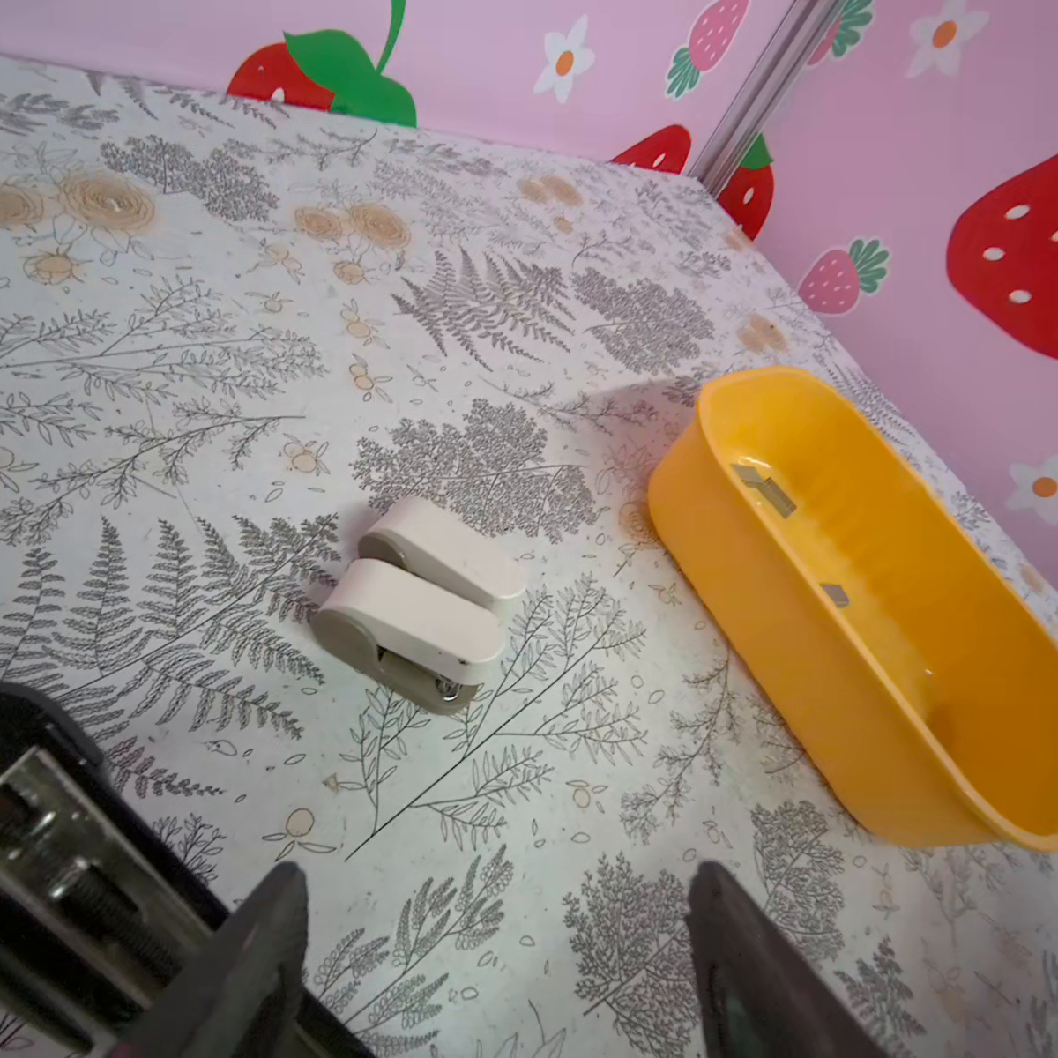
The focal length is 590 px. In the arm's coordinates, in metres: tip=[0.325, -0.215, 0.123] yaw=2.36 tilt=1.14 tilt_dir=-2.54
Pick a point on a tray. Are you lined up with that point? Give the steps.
Tray: at (824, 697)
Going straight down, the gripper lands at: (353, 960)
Offset right in the picture ≈ 0.196 m
Offset up in the picture ≈ 0.096 m
Picture right, in the arm's axes = (cos(yaw), sin(yaw)) = (cos(2.36), sin(2.36)) = (-0.710, 0.704)
Picture up, in the arm's axes = (-sin(yaw), cos(yaw)) = (-0.704, -0.710)
Move = offset right × picture right + offset up × picture up = 0.196 × (-0.710, 0.704) + 0.096 × (-0.704, -0.710) = (-0.207, 0.070) m
Goal = tip + move = (0.325, -0.215) + (-0.207, 0.070) = (0.118, -0.145) m
Length of the move = √((-0.207)² + 0.070²) = 0.219 m
Lined up (within 0.02 m)? 0.219 ≥ 0.02, so no
